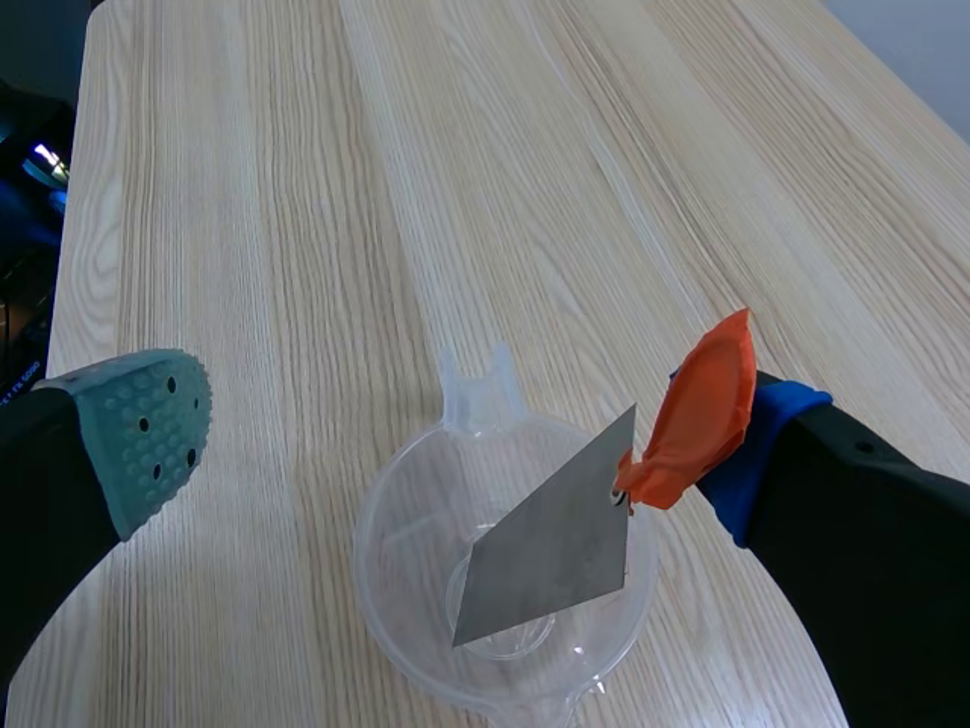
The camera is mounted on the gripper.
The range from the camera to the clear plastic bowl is 273 mm.
